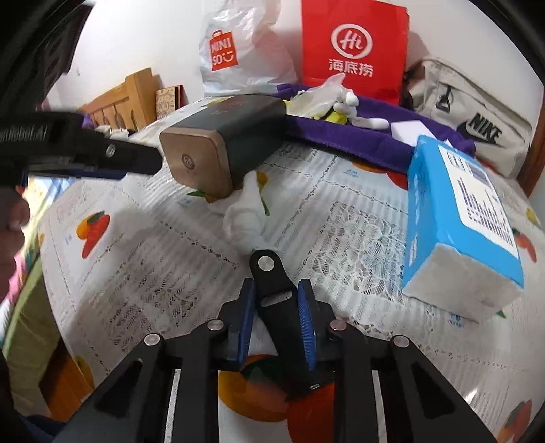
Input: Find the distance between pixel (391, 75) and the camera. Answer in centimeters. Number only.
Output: 29.0
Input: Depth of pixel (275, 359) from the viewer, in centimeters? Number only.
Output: 10.0
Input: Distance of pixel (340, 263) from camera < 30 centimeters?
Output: yes
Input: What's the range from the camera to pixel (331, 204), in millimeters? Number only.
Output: 176
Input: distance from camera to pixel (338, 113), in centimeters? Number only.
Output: 23.8
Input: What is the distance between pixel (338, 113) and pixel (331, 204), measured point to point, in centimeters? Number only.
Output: 15.1
